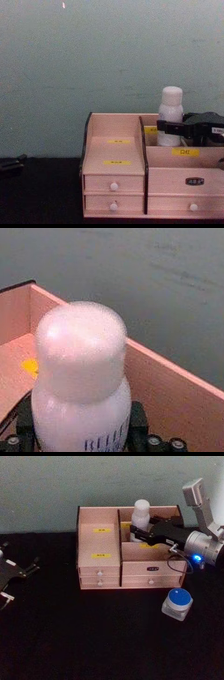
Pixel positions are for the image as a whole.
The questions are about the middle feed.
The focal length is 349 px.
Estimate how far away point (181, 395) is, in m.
0.227
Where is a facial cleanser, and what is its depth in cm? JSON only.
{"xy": [80, 392], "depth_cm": 11.8}
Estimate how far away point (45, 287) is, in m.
0.442
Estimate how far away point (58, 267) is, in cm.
41.1
